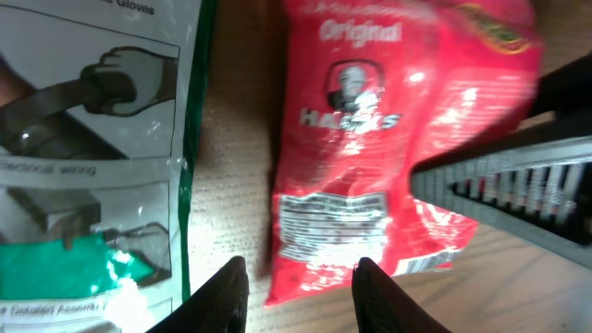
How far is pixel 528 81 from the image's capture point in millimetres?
110

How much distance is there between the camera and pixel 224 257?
0.444ft

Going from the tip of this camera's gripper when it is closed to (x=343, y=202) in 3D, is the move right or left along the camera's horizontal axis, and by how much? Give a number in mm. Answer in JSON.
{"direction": "right", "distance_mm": 18}

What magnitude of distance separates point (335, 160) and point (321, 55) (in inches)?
1.45

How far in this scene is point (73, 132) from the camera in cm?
8.4

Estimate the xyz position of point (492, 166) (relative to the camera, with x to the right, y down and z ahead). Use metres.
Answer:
(0.069, 0.000, 0.106)

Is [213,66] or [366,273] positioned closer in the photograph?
[366,273]

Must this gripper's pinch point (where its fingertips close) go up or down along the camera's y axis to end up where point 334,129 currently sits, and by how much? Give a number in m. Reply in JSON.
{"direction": "up", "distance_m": 0.046}

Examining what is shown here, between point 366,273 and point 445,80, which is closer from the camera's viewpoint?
point 366,273

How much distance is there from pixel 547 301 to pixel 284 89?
0.347 metres

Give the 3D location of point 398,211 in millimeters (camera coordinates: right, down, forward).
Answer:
(42, 19, 128)

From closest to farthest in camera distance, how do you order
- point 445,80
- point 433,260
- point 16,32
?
point 16,32, point 445,80, point 433,260

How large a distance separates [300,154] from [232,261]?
45mm

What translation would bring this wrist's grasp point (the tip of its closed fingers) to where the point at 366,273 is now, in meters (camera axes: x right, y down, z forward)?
(0.019, -0.006, -0.016)

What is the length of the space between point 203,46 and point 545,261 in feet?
1.086

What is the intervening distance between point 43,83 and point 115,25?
0.026 meters

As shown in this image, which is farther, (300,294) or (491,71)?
(300,294)

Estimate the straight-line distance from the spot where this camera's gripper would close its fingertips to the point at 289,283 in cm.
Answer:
3.7

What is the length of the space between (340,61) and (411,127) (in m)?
0.037

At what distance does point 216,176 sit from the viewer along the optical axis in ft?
0.404

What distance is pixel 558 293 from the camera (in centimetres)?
30.1

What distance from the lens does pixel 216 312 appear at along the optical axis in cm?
6.6

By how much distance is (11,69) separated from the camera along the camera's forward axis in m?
0.075

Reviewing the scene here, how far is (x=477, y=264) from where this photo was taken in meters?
0.224

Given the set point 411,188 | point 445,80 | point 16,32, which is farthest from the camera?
point 411,188

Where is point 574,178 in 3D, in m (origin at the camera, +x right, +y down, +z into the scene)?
(0.093, 0.004, 0.101)

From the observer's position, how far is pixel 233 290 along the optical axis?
79 mm
